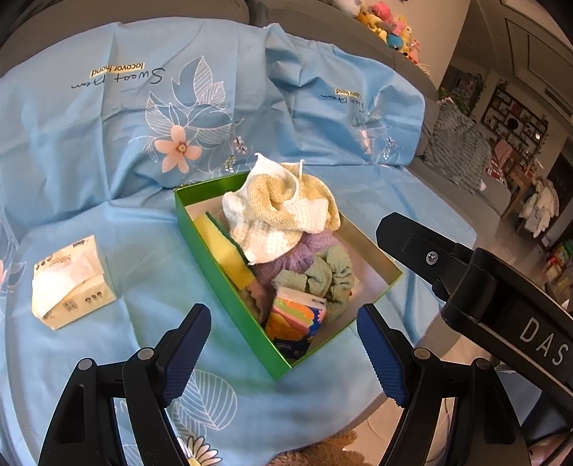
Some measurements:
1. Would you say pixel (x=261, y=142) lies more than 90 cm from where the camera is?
No
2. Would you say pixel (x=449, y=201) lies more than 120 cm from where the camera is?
No
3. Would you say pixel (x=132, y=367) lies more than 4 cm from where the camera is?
Yes
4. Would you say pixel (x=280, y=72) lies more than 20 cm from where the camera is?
Yes
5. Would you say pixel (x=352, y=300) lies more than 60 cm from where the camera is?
No
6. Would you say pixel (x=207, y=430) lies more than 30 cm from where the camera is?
No
